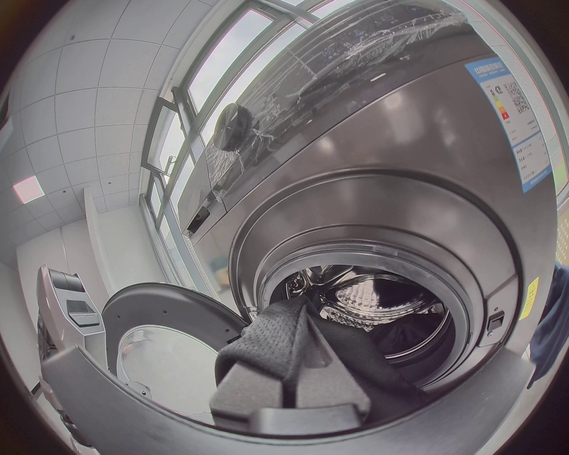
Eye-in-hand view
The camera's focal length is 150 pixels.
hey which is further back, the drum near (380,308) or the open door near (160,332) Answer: drum
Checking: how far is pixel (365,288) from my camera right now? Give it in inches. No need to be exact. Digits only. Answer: 17
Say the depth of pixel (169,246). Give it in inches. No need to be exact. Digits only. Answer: 109
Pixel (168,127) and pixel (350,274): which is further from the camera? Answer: pixel (168,127)
